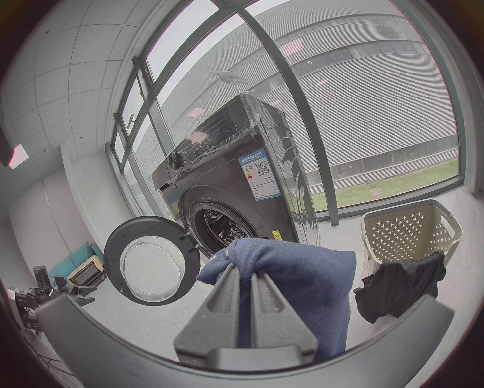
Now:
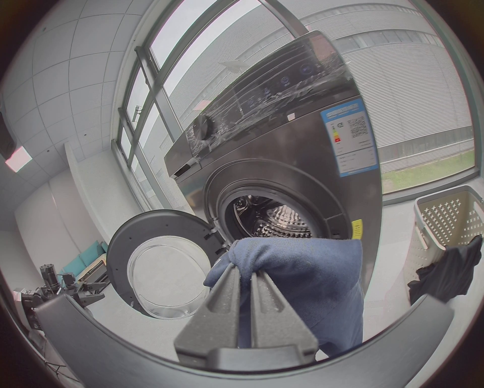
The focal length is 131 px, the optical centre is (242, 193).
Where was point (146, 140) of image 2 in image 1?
[139, 145]
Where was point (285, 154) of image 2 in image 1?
[222, 184]
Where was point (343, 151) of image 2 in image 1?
[254, 184]
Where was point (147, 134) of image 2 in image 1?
[139, 139]
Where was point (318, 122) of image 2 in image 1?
[238, 165]
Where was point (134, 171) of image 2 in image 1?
[126, 174]
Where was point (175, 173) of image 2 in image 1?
[159, 188]
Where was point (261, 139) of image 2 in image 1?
[208, 173]
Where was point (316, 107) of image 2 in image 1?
[235, 155]
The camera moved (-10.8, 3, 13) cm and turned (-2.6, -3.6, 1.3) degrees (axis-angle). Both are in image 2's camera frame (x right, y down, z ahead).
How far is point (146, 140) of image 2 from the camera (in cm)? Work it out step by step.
Match in image 1: (139, 145)
Lens distortion: too large to triangulate
Depth ~ 190.7 cm
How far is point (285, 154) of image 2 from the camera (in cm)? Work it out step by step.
Match in image 1: (222, 184)
Lens distortion: small
Corrected for the turn = (222, 184) rotated by (2.6, 3.6, -1.3) degrees = (230, 178)
Parallax in x = 230 - 285 = -55 px
Pixels from centre = 230 - 242 = -12 px
Depth = (focal length * move right - pixels from centre * move ahead) / parallax = (131 * (-10.8) - (-12) * 13) / (-55) = (-1414.8 - (-156)) / (-55) = -1258.8 / (-55) = 22.9 cm
